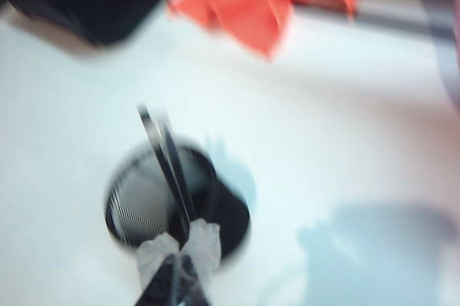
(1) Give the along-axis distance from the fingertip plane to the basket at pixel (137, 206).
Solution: Still 5.4 in.
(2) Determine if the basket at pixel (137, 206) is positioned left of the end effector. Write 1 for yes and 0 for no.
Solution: 1
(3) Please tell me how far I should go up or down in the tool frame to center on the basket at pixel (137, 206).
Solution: Move 4.6 in down.
